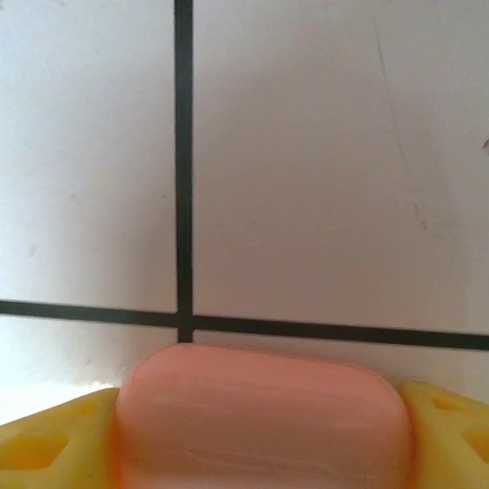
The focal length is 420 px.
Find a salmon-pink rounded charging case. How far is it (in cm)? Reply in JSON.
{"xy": [221, 425], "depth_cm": 7.7}
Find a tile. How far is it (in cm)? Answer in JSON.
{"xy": [45, 147], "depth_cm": 9.2}
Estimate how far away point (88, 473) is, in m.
0.068
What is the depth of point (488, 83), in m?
0.079
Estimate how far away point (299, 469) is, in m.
0.077
